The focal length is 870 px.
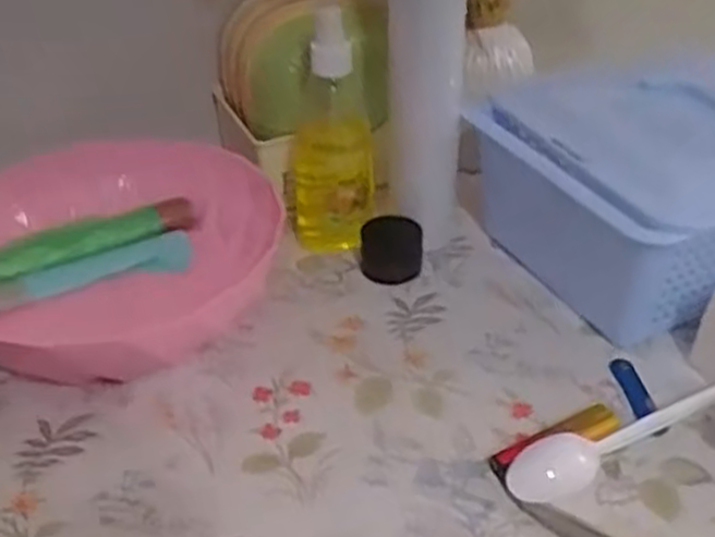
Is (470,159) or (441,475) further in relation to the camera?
(470,159)

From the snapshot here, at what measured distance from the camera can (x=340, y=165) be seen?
64.1 centimetres

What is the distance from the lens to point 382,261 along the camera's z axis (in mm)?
623

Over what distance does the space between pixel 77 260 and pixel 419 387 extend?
0.269 meters

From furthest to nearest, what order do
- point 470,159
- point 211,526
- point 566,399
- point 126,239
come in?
point 470,159 > point 126,239 > point 566,399 > point 211,526

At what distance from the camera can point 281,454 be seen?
495 mm

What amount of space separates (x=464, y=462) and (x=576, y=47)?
668 mm

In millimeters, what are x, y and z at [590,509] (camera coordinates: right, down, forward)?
(123, 127, 457)

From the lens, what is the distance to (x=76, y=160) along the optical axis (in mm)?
687

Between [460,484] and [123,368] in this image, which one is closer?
[460,484]

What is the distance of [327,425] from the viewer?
509mm

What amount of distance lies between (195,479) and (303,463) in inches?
2.37

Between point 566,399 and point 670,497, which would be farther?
point 566,399

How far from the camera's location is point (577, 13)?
3.157 feet

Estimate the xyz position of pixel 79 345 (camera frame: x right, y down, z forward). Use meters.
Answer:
(-0.159, 0.044, 0.497)

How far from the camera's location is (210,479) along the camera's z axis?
48.0 centimetres

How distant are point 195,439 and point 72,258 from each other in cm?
20.0

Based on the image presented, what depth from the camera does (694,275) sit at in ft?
1.765

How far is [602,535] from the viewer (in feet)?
1.453

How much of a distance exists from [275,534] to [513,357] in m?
0.196

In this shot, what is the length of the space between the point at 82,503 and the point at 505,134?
36.7cm

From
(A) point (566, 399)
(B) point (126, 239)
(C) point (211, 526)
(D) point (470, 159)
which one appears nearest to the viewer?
(C) point (211, 526)

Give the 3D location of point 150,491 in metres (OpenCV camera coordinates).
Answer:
(-0.113, 0.123, 0.477)
